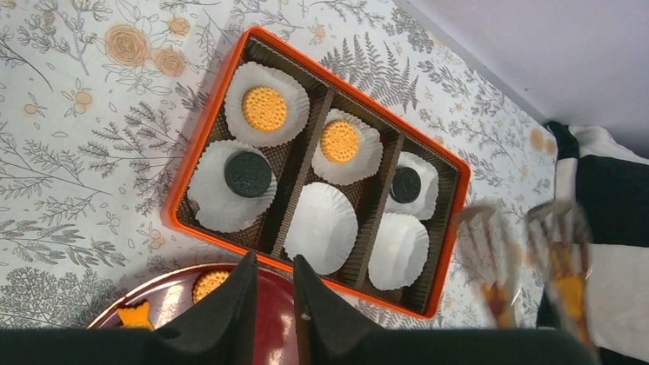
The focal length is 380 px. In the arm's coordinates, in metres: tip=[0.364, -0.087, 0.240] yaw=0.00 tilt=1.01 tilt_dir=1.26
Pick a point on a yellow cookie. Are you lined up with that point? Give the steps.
Yellow cookie: at (263, 103)
Where the gripper would land if lowered vertically: (172, 244)
Gap right in the image ≈ 0.086 m
Gap up in the image ≈ 0.145 m
Image right, in the arm's axes = (cos(yaw), sin(yaw)) = (cos(0.00), sin(0.00)) = (1.000, 0.000)
Image up, in the arm's axes = (-sin(yaw), cos(yaw)) = (0.000, 1.000)
Move = gap right × image right + gap up × image up = 0.086 × (1.000, 0.000) + 0.145 × (0.000, 1.000) = (0.086, 0.145) m
Target = tip + move = (0.364, -0.087) + (0.086, 0.145) = (0.450, 0.058) m
Length of the move = √(0.086² + 0.145²) = 0.169 m
Lined up (within 0.02 m)? 0.169 ≥ 0.02, so no
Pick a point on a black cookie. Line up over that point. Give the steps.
Black cookie: at (248, 173)
Where the gripper would land if lowered vertically: (172, 244)
Gap right in the image ≈ 0.070 m
Gap up in the image ≈ 0.071 m
Image right, in the arm's axes = (cos(yaw), sin(yaw)) = (cos(0.00), sin(0.00)) = (1.000, 0.000)
Image up, in the arm's axes = (-sin(yaw), cos(yaw)) = (0.000, 1.000)
Move = gap right × image right + gap up × image up = 0.070 × (1.000, 0.000) + 0.071 × (0.000, 1.000) = (0.070, 0.071) m
Target = tip + move = (0.364, -0.087) + (0.070, 0.071) = (0.434, -0.016) m
Length of the move = √(0.070² + 0.071²) = 0.100 m
Lined up already (within 0.02 m)? 0.100 ≥ 0.02, so no
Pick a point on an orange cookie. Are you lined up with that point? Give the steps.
Orange cookie: at (210, 277)
Where the gripper would land if lowered vertically: (172, 244)
Gap right in the image ≈ 0.034 m
Gap up in the image ≈ -0.032 m
Image right, in the arm's axes = (cos(yaw), sin(yaw)) = (cos(0.00), sin(0.00)) = (1.000, 0.000)
Image up, in the arm's axes = (-sin(yaw), cos(yaw)) = (0.000, 1.000)
Move = gap right × image right + gap up × image up = 0.034 × (1.000, 0.000) + (-0.032) × (0.000, 1.000) = (0.034, -0.032) m
Target = tip + move = (0.364, -0.087) + (0.034, -0.032) = (0.398, -0.119) m
Length of the move = √(0.034² + (-0.032)²) = 0.047 m
Lined up (within 0.02 m)? 0.047 ≥ 0.02, so no
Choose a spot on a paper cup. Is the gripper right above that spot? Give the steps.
Paper cup: at (322, 232)
Where the gripper would land if lowered vertically: (172, 244)
Gap right in the image ≈ 0.163 m
Gap up in the image ≈ 0.013 m
Image right, in the arm's axes = (cos(yaw), sin(yaw)) = (cos(0.00), sin(0.00)) = (1.000, 0.000)
Image up, in the arm's axes = (-sin(yaw), cos(yaw)) = (0.000, 1.000)
Move = gap right × image right + gap up × image up = 0.163 × (1.000, 0.000) + 0.013 × (0.000, 1.000) = (0.163, 0.013) m
Target = tip + move = (0.364, -0.087) + (0.163, 0.013) = (0.527, -0.074) m
Length of the move = √(0.163² + 0.013²) = 0.164 m
Lined up (within 0.02 m)? 0.164 ≥ 0.02, so no
